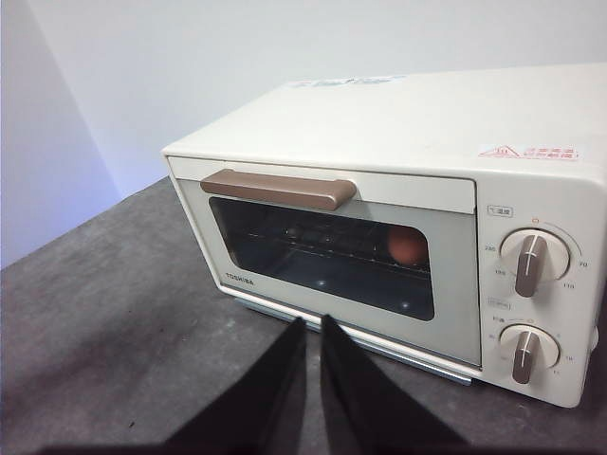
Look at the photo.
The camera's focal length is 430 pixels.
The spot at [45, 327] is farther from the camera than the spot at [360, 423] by 0.480 meters.
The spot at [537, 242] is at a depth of 0.235 meters.
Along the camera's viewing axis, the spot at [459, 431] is 0.327 meters out.
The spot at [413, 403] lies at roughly 0.076 meters from the camera.
